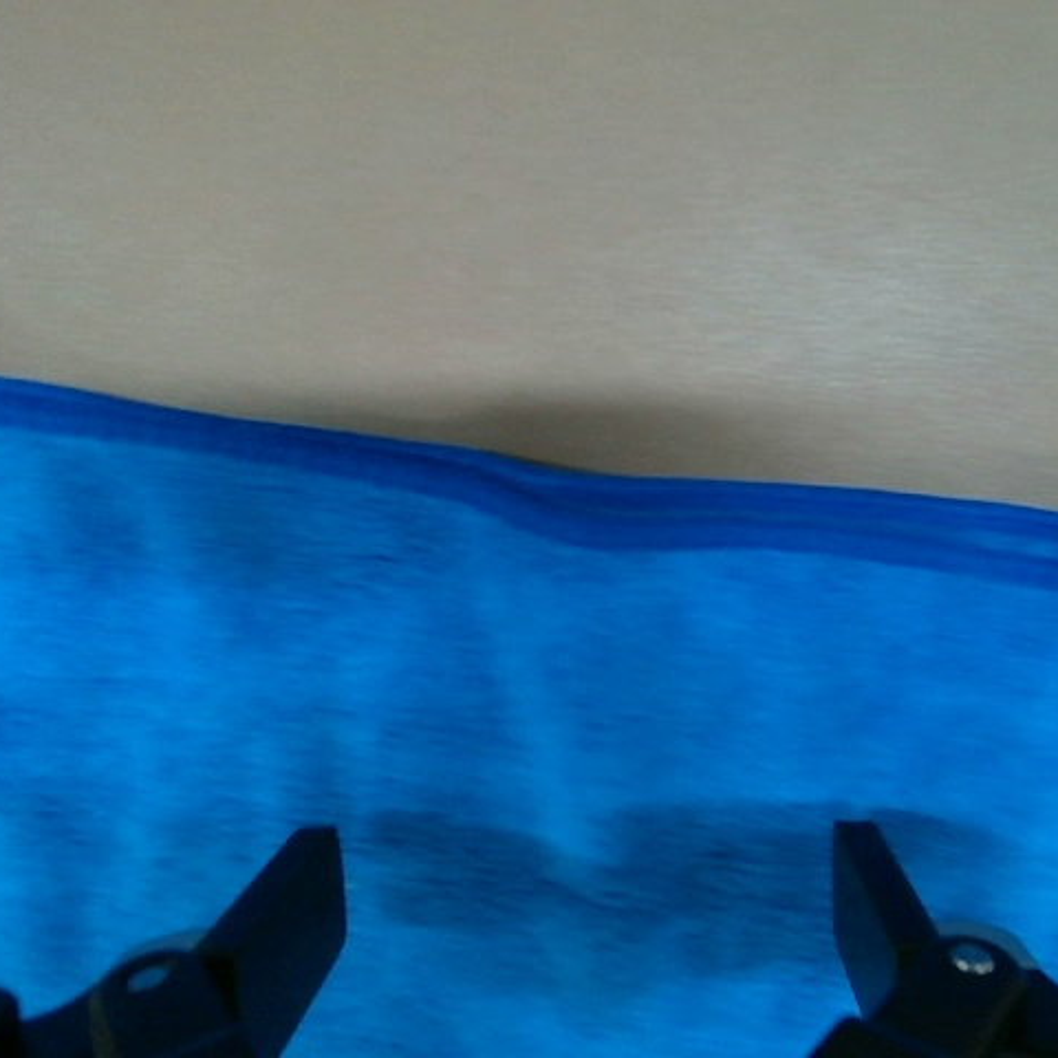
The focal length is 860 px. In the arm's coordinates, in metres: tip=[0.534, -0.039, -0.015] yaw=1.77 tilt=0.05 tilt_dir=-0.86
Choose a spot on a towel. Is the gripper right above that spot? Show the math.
Towel: pixel (642, 730)
Spot straight below the gripper: (588, 842)
Error right in the picture ≈ 0.011 m
Error up in the picture ≈ 0.027 m
Picture right, in the arm's axes = (cos(yaw), sin(yaw)) = (cos(1.77), sin(1.77)) = (-0.198, 0.980)
Picture up, in the arm's axes = (-sin(yaw), cos(yaw)) = (-0.980, -0.198)
Move = error right · picture right + error up · picture up = 0.011 · (-0.198, 0.980) + 0.027 · (-0.980, -0.198) = (-0.029, 0.005) m
New position = tip + move = (0.534, -0.039) + (-0.029, 0.005) = (0.505, -0.034) m
Length of the move = √((-0.029)² + 0.005²) = 0.029 m
Lined up (within 0.02 m)? 0.029 ≥ 0.02, so no
